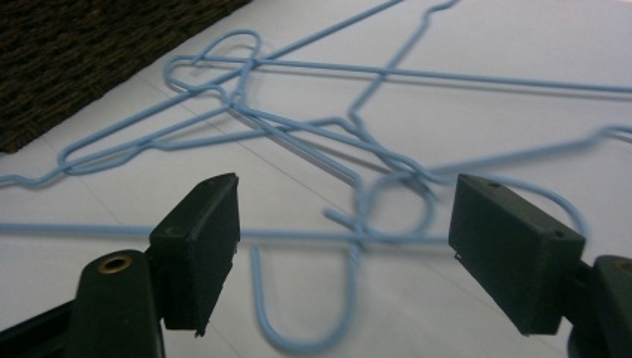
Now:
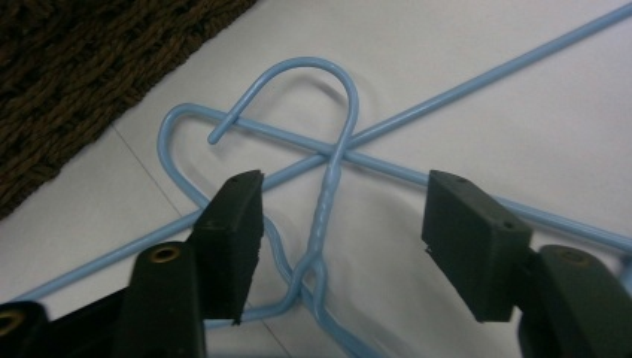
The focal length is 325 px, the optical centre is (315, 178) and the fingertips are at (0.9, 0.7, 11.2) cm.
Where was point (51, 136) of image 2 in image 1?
[106, 69]
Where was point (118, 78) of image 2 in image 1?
[143, 45]
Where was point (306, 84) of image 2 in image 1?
[241, 47]
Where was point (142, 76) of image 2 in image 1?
[155, 47]
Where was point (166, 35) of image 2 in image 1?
[169, 28]
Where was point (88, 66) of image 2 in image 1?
[131, 36]
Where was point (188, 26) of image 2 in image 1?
[180, 26]
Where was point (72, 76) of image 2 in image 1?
[122, 39]
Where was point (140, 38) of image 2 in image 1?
[157, 27]
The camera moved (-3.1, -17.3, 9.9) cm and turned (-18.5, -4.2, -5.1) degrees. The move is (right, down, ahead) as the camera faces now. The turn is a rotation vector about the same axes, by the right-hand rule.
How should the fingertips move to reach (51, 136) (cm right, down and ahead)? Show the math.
In image 1: (106, 69)
Lens distortion: small
With the camera's turn undone = (106, 69) rotated by (18.5, 4.2, 5.1) degrees = (119, -80)
Parallax in y = -80 - 136 = -216 px
Pixels from centre = -80 - 178 = -258 px
Depth = (focal length * move down - pixels from centre * move ahead) / parallax = (325 * (-17.3) - (-258) * 9.9) / (-216) = (-5622.5 - (-2554.2)) / (-216) = -3068.3 / (-216) = 14.2 cm
Right of the camera: about -11.7 cm
Down from the camera: about -1.8 cm
Offset = (right, down, depth) - fingertips = (-11.7, -1.8, 14.2) - (0.9, 0.7, 11.2) = (-12.6, -2.5, 3.0) cm
Is that point where the fingertips would close? no
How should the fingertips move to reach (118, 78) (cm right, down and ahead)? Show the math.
In image 1: (143, 45)
Lens distortion: small
With the camera's turn undone = (143, 45) rotated by (18.5, 4.2, 5.1) degrees = (158, -111)
Parallax in y = -111 - 78 = -189 px
Pixels from centre = -111 - 178 = -289 px
Depth = (focal length * move down - pixels from centre * move ahead) / parallax = (325 * (-17.3) - (-289) * 9.9) / (-189) = (-5622.5 - (-2861.1)) / (-189) = -2761.4 / (-189) = 14.6 cm
Right of the camera = (x - centre x) * depth / focal length = (118 - 315) * 14.6 / 325 = -8.8 cm
Down from the camera = (y - centre y) * depth / focal length = (78 - 178) * 14.6 / 325 = -4.5 cm
Offset = (right, down, depth) - fingertips = (-8.8, -4.5, 14.6) - (0.9, 0.7, 11.2) = (-9.7, -5.2, 3.4) cm
Is that point where the fingertips would close? no
